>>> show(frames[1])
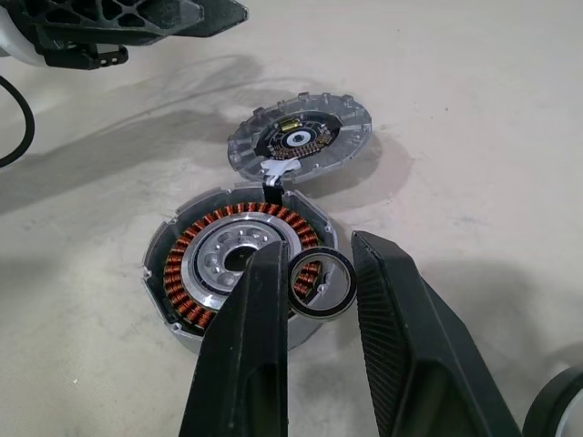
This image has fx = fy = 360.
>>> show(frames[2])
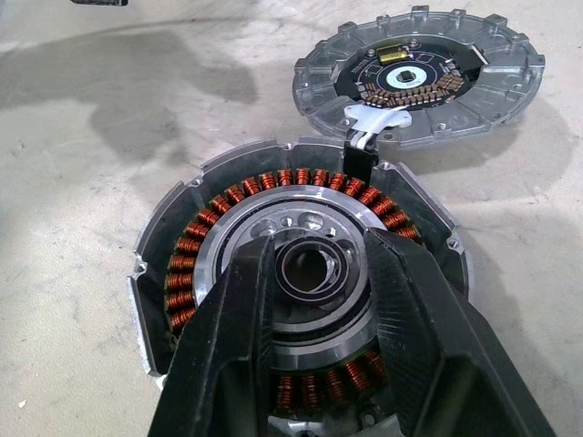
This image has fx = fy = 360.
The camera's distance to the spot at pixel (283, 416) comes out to 3.4 inches.
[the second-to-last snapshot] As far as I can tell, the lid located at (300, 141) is 9.1 inches from the camera.
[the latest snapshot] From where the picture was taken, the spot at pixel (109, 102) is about 8.0 inches away.
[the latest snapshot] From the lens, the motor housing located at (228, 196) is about 4.9 inches away.
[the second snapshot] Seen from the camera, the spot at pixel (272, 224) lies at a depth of 4.5 inches.
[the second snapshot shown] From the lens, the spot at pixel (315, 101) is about 5.6 inches away.
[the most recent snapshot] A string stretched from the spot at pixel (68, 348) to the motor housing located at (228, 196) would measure 3.0 inches.
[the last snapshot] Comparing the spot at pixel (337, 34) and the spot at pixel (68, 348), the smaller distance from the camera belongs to the spot at pixel (68, 348).
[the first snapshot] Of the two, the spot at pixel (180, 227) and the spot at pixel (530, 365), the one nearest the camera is the spot at pixel (530, 365).
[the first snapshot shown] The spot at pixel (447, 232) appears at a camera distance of 7.9 inches.
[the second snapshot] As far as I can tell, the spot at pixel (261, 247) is 3.4 inches from the camera.
